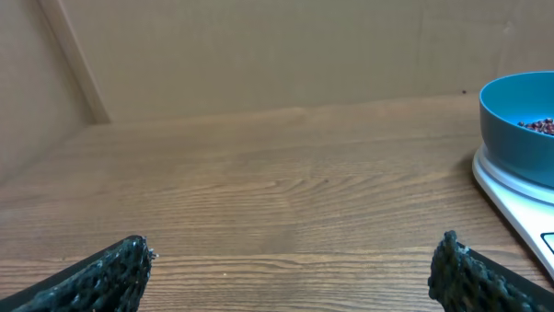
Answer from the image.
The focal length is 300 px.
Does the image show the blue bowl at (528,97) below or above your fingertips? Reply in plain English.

In the image, the blue bowl at (528,97) is above the fingertips.

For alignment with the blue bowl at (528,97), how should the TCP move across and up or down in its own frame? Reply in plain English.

The in-plane displacement from the gripper axis to the blue bowl at (528,97) amounts to 28.4 centimetres to the right and 3.2 centimetres down.

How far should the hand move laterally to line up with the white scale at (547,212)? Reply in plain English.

For the fingers to line up with the white scale at (547,212), the hand should shift 23.6 centimetres to the right.

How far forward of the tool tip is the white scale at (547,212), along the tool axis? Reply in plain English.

To be level with the white scale at (547,212), the gripper must still advance 15.2 centimetres.

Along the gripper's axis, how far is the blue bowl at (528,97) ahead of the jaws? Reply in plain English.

The forward distance from the fingertips along the approach axis to the blue bowl at (528,97) is 28.0 centimetres.

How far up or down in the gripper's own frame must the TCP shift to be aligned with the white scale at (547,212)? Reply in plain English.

The TCP, moving up or down in the tool frame to center on the white scale at (547,212), needs to go 10.4 centimetres down.

